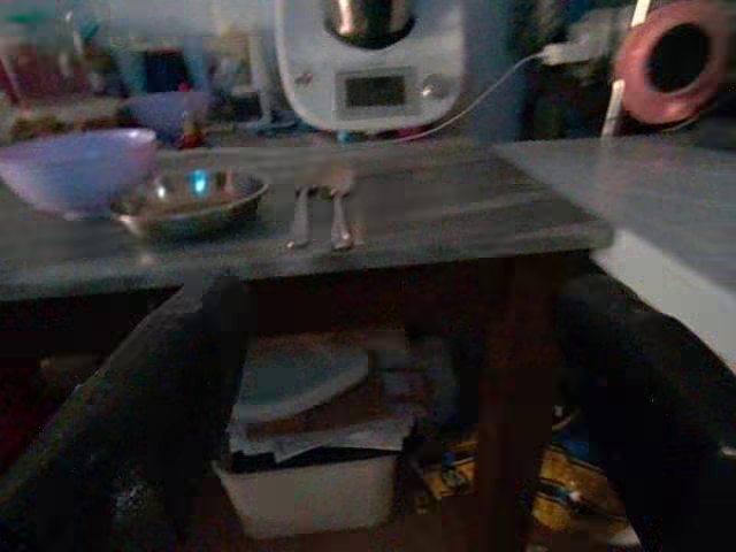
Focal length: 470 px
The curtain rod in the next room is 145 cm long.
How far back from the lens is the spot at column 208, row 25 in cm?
81.7
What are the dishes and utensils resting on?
A grey streaked countertop
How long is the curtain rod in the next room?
145 cm
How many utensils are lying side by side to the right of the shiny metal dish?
Two
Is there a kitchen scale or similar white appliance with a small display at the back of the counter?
Yes, there is
